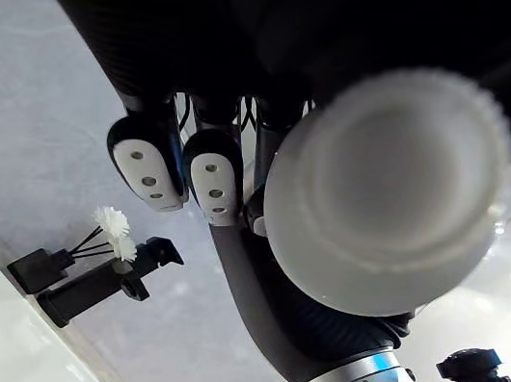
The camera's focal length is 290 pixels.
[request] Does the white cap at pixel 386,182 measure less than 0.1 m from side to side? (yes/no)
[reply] Yes
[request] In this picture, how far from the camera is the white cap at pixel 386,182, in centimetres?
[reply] 8 cm
